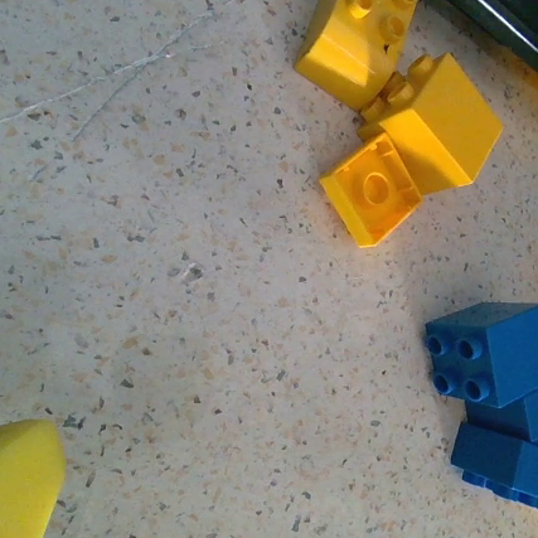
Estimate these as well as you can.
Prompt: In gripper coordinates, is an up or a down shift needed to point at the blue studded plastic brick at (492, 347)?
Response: down

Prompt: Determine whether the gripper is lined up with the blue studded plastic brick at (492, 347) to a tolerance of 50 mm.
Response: no

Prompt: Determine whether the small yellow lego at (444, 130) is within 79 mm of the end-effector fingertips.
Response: no

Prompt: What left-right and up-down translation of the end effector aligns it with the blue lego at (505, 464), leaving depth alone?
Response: right: 80 mm, down: 84 mm

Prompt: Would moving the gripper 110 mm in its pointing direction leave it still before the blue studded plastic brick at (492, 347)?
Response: no

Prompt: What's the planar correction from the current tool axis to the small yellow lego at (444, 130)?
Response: right: 49 mm, up: 37 mm

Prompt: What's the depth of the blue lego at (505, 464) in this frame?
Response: 192 mm

